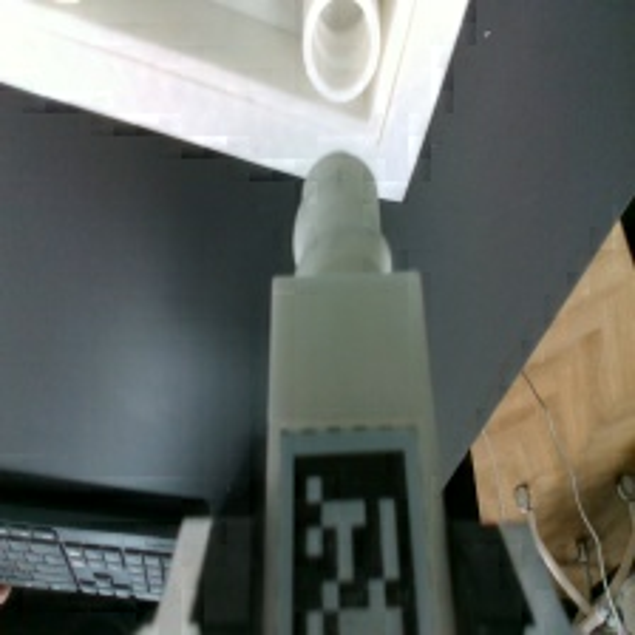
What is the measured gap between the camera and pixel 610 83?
0.235 metres

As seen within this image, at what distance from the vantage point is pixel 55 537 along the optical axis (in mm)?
428

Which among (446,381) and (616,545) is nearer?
(446,381)

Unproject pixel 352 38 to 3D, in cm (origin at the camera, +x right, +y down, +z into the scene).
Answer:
(1.4, -7.0, 20.4)

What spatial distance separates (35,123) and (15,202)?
44 millimetres

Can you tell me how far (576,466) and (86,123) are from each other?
226.5 centimetres

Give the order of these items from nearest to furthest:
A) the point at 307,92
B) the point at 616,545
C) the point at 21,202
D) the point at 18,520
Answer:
1. the point at 307,92
2. the point at 21,202
3. the point at 18,520
4. the point at 616,545

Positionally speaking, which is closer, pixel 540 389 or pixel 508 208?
pixel 508 208

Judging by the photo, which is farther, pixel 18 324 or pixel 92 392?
pixel 92 392

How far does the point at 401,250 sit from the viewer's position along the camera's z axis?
0.954ft

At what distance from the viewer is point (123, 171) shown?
0.846ft

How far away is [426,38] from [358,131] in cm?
3.8

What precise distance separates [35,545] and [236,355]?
0.254 m

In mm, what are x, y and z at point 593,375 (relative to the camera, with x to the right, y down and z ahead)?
(1049, 137, 1735)

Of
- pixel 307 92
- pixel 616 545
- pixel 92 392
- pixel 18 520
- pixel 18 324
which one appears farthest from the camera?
pixel 616 545

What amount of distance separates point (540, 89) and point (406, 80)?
0.087 meters

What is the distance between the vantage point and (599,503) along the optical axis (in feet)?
7.290

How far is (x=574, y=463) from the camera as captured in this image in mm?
2033

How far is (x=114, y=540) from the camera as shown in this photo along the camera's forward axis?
43.5 cm

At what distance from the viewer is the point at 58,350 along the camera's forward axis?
33.6 cm

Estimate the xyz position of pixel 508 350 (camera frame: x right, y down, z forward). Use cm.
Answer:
(14.3, 1.6, 34.4)

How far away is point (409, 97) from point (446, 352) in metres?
0.170

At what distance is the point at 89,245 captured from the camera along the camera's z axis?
0.286 metres
